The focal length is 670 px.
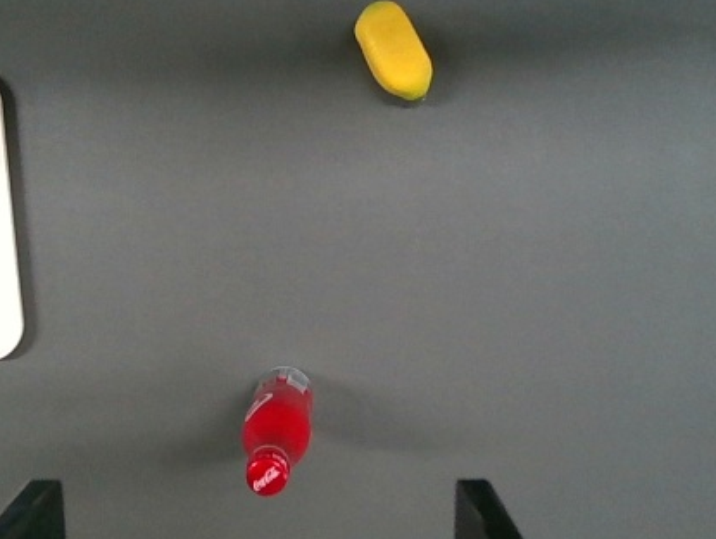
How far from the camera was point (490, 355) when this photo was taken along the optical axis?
2.030 ft

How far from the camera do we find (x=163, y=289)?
594 millimetres

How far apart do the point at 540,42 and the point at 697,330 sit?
0.29 meters

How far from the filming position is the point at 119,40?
0.57m

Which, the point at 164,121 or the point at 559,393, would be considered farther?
the point at 559,393

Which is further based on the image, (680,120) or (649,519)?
(649,519)

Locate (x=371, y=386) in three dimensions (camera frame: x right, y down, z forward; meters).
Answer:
(0.011, 0.107, 0.616)

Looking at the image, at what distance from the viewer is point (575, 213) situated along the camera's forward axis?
1.997 feet

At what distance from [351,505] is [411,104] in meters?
0.37

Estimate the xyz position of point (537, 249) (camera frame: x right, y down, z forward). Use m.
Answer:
(0.158, -0.018, 0.610)

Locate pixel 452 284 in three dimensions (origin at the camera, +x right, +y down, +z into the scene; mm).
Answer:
(84, 13, 609)

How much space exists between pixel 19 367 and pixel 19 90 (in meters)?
0.25

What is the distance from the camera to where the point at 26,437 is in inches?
23.69

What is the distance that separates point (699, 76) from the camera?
0.60 meters

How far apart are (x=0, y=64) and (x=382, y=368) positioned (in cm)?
43.9

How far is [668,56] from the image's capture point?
1.962 ft

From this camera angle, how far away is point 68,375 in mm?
597

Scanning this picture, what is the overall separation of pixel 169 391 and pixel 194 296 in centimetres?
9.3

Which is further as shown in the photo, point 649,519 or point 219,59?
point 649,519

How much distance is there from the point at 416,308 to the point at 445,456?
0.467 ft

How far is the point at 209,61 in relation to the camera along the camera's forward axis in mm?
574
